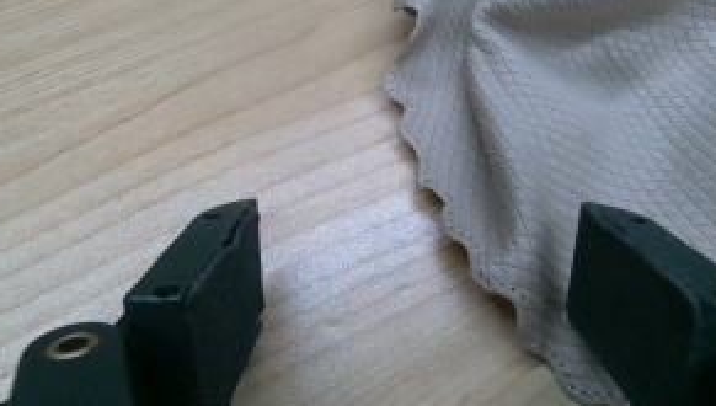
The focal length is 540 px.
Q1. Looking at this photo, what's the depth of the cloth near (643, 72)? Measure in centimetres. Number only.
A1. 12.5

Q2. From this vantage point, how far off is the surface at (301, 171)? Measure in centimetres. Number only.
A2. 12.4

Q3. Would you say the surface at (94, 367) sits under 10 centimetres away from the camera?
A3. yes

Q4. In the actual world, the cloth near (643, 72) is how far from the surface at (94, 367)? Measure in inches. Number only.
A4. 5.0

